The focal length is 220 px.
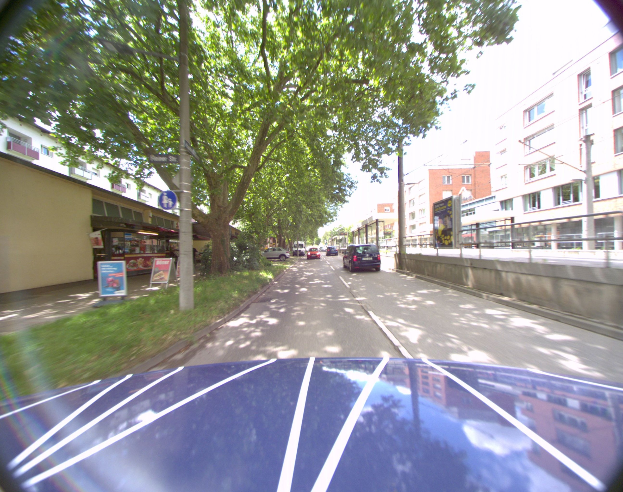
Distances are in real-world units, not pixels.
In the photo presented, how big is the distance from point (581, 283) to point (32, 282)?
14.3m

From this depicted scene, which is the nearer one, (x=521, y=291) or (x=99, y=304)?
(x=521, y=291)

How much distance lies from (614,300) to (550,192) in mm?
23689

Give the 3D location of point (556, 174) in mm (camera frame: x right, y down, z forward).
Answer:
(21032, -6406, 18855)

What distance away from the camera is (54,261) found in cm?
783

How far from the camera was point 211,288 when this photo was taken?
715cm

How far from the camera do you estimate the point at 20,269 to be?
6822 mm

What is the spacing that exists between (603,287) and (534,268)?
1.91 metres

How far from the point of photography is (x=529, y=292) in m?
4.82

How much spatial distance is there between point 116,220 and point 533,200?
34.5m

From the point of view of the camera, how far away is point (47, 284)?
760cm

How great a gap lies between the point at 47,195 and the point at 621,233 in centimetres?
1485

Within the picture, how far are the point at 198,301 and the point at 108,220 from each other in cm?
725

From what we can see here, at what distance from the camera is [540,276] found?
4.57 m

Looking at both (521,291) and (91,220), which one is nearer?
(521,291)

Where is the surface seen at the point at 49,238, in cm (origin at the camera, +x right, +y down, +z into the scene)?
(-927, -33, 771)

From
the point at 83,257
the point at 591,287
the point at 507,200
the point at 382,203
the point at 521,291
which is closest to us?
the point at 591,287

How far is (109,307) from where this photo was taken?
5631mm

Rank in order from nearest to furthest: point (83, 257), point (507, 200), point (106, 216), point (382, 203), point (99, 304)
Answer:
point (99, 304)
point (83, 257)
point (106, 216)
point (507, 200)
point (382, 203)

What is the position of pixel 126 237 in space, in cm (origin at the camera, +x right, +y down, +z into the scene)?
(-919, -55, 1082)

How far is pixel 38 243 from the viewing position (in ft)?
24.1

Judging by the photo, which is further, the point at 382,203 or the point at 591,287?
the point at 382,203

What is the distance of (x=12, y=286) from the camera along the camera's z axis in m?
6.61
